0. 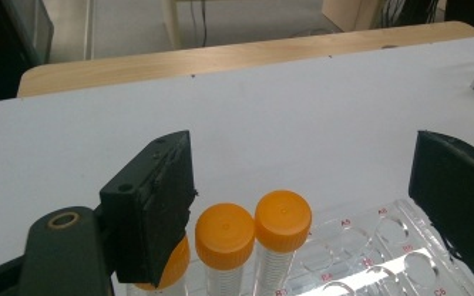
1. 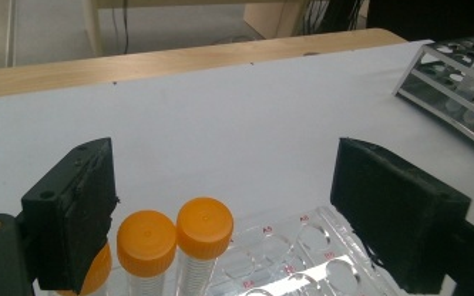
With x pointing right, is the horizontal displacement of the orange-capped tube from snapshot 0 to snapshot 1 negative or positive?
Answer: negative
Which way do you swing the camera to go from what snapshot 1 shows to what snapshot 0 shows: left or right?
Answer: left
